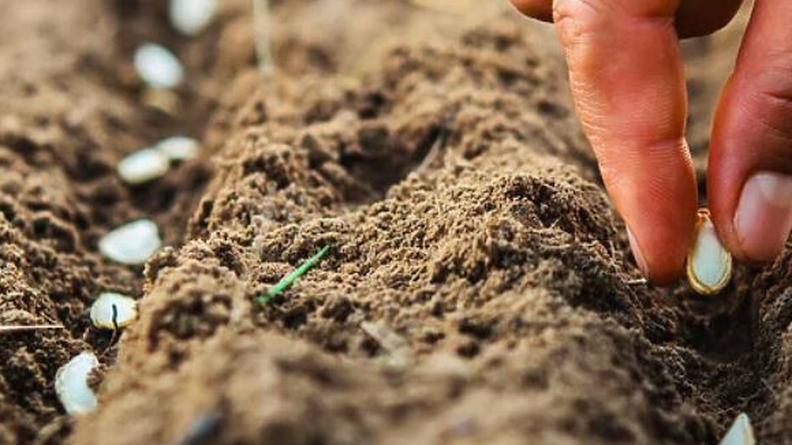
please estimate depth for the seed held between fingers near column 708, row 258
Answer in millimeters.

285 mm

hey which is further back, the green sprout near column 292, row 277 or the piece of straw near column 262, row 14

the piece of straw

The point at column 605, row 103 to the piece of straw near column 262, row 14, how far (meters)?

0.134 m

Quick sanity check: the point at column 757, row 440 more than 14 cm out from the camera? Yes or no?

yes

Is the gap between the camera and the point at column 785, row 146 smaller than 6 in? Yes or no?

no

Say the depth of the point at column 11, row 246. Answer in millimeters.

300 mm

